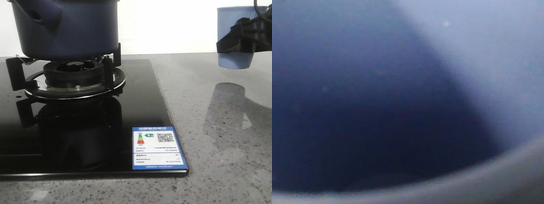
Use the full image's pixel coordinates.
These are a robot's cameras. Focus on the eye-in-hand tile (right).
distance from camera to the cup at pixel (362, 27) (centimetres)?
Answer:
11.7 centimetres
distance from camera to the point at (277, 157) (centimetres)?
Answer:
12.2 centimetres
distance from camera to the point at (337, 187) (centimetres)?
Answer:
15.0 centimetres
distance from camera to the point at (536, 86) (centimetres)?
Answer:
9.7 centimetres
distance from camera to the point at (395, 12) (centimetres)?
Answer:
11.5 centimetres
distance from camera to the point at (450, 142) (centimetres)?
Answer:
13.9 centimetres
